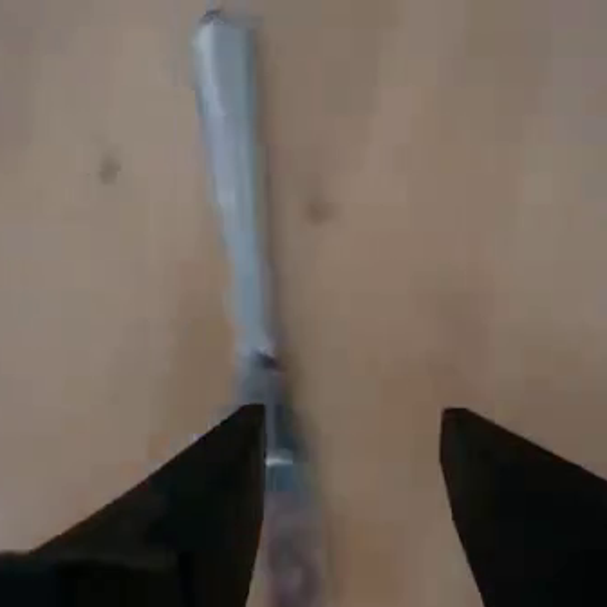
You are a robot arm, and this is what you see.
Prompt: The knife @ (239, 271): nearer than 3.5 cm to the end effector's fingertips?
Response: No.

